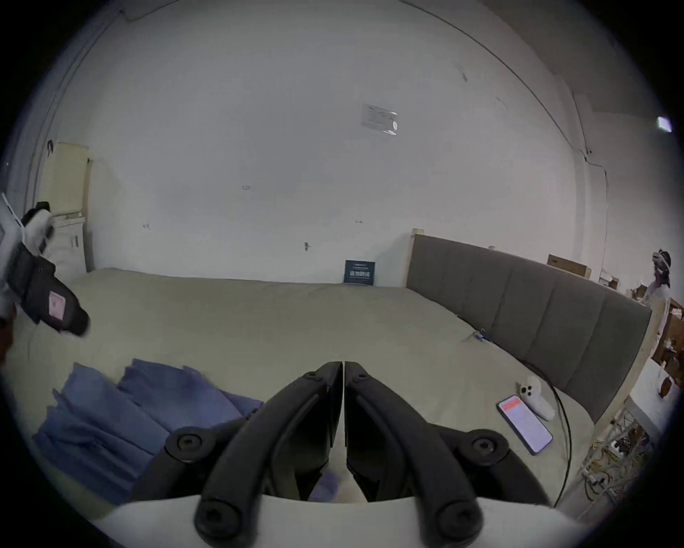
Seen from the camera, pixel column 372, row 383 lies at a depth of 8.0 centimeters.
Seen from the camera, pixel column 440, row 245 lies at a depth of 85.6 centimeters.
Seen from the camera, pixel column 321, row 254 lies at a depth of 107.2 centimeters.
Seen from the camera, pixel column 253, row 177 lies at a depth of 87.8 centimeters.
